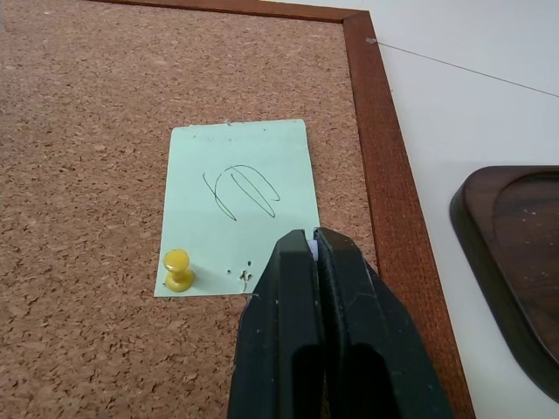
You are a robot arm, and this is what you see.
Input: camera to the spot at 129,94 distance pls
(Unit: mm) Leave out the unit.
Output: 148
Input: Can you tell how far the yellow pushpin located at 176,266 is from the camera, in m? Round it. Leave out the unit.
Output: 0.09
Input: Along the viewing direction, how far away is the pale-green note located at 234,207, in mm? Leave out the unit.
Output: 112
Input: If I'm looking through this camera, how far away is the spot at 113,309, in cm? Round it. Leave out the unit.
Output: 9
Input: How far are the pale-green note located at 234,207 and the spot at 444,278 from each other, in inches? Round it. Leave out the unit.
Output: 3
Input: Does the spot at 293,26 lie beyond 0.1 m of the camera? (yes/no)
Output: yes
